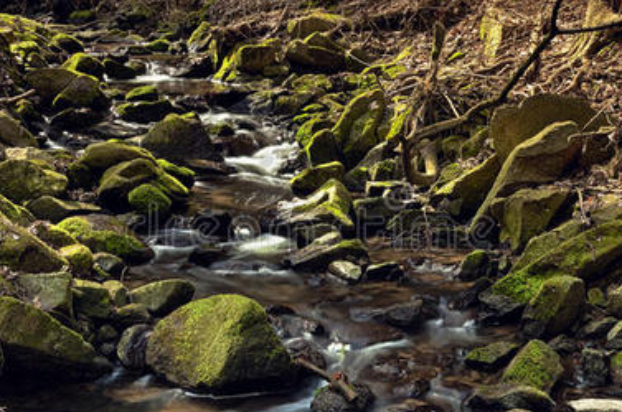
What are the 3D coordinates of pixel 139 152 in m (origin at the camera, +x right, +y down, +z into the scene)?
(-2.73, -0.85, 12.10)

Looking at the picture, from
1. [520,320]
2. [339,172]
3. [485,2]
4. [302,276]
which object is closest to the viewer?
[520,320]

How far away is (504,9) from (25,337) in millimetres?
11272

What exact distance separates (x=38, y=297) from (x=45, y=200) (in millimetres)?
3324

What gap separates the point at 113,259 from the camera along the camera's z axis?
9.05 m

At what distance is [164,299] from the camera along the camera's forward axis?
7907mm

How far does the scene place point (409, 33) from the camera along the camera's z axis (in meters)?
17.0

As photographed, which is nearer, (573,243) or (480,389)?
(480,389)

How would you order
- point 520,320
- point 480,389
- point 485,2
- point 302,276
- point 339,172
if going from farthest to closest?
point 485,2 > point 339,172 > point 302,276 > point 520,320 > point 480,389

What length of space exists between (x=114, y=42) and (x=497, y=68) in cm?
1557

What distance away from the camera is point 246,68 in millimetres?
19169

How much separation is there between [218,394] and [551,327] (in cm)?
317

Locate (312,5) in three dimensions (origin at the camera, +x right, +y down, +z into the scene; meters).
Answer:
(0.05, -5.52, 20.96)

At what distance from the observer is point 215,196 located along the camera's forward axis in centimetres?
1263

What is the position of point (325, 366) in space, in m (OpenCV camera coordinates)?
(0.14, 1.53, 7.19)

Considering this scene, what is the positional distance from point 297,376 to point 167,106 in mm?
10591

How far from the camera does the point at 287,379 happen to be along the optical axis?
6.74m

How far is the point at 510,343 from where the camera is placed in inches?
277

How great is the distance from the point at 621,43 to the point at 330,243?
5.36 meters

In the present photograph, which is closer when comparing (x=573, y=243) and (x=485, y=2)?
(x=573, y=243)

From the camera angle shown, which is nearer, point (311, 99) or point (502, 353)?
point (502, 353)

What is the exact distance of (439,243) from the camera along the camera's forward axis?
9.96 metres

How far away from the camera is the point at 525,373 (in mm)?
6299
